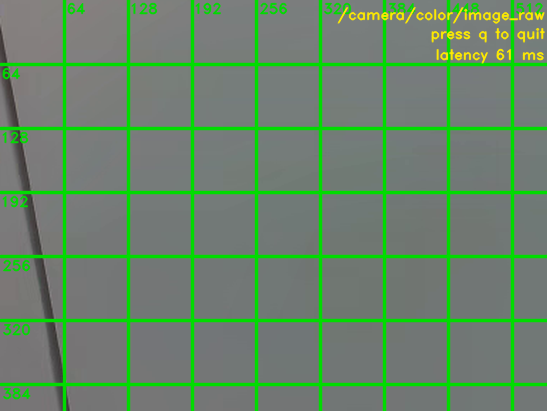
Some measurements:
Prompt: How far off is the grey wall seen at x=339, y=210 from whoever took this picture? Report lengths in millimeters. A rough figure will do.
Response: Roughly 324mm.

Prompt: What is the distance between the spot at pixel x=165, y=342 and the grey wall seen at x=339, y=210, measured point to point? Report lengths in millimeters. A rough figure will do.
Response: That's roughly 84mm.

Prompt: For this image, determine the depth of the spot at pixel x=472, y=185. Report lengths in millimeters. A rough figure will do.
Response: 320mm from the camera.

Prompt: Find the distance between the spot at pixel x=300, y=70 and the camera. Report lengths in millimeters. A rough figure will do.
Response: 324mm from the camera.

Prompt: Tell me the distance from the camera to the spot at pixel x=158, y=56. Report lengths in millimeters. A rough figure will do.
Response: 329mm.

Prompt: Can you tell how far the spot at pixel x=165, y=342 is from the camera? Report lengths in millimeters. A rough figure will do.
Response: Roughly 332mm from the viewpoint.

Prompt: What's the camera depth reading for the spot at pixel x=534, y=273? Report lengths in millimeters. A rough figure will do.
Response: Roughly 319mm from the viewpoint.

